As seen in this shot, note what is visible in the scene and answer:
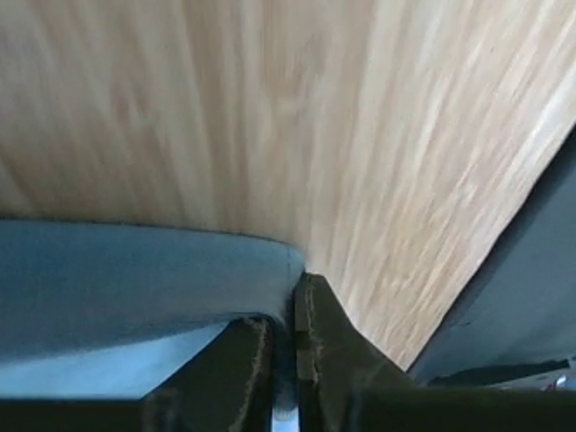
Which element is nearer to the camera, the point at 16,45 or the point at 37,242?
the point at 16,45

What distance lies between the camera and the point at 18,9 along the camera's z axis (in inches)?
2.70

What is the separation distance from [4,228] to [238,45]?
4.8 centimetres

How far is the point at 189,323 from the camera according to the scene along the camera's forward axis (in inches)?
4.80

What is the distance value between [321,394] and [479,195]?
70 mm

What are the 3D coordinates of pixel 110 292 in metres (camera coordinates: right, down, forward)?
(-0.029, 0.012, 0.112)

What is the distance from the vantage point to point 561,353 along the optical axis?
0.312 metres

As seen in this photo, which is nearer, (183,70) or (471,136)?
(183,70)

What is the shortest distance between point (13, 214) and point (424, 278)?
11.0cm

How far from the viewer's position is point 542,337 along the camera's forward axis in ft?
0.894

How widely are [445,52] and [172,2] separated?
0.124 ft

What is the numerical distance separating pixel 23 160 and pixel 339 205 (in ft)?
0.188

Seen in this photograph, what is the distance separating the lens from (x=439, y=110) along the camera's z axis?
0.103 meters

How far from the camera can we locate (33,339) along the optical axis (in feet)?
0.356

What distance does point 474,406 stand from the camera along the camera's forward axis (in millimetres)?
34

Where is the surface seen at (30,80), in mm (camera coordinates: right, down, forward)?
(-30, -16, 78)

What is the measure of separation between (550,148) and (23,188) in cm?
9.1

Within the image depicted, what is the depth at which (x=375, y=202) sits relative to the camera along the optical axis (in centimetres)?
12.9

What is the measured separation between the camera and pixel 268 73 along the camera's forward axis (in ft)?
0.285

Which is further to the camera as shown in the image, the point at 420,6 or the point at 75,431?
the point at 420,6

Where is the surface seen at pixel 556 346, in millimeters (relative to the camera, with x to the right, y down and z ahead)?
(116, 56, 293)

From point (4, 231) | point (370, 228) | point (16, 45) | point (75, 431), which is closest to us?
point (75, 431)

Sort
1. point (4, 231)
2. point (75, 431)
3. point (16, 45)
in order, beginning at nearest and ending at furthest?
point (75, 431)
point (16, 45)
point (4, 231)
